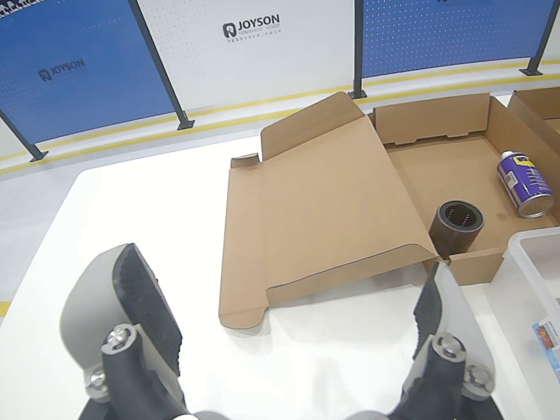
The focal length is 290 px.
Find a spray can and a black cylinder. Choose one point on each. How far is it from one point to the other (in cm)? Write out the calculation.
Spray can: at (531, 195), depth: about 36.2 cm
Black cylinder: at (456, 223), depth: about 34.0 cm
Difference across the image: about 12.5 cm
Depth difference = 36.2 - 34.0 = 2.2 cm
Straight-line distance = sqrt(difference across the image^2 + depth difference^2) = sqrt(12.5^2 + 2.2^2) = 12.7 cm
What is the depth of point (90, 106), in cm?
231.5
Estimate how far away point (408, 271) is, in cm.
36.7
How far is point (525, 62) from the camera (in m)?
2.171
